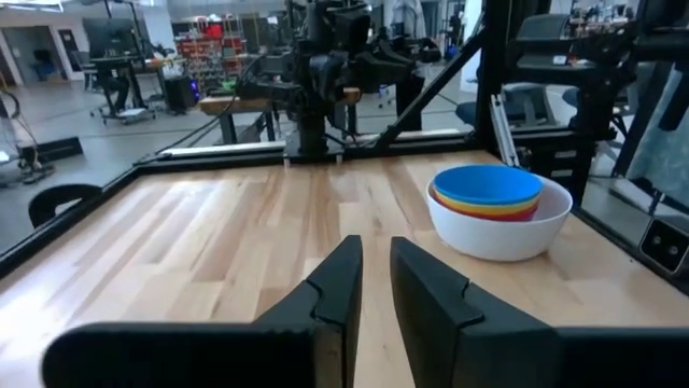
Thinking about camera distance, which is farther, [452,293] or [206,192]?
[206,192]

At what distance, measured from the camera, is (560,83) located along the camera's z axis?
2.174 feet

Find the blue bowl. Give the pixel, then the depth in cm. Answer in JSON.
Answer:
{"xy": [487, 183], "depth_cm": 46.5}

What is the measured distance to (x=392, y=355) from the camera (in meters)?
0.293

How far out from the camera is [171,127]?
4.510m

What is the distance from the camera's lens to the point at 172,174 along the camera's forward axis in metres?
0.770

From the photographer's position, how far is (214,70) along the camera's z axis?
3.913 m

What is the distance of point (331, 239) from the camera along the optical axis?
0.469m

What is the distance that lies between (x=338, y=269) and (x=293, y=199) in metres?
0.529

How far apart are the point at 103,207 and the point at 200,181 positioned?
17.4 cm

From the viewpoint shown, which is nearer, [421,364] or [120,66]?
[421,364]

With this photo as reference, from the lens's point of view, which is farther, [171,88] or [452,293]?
[171,88]

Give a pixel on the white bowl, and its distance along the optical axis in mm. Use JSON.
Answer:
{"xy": [501, 231], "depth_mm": 364}

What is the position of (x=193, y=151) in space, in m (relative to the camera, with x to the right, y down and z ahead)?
(-0.372, -0.112, 0.839)

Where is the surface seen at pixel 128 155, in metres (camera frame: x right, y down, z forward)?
(-2.466, -0.477, 3.902)

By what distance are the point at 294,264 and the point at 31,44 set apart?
5834 millimetres

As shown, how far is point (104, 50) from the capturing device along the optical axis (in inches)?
169.14

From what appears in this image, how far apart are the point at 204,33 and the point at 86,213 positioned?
385.6 cm

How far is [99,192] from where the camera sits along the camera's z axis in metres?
0.606
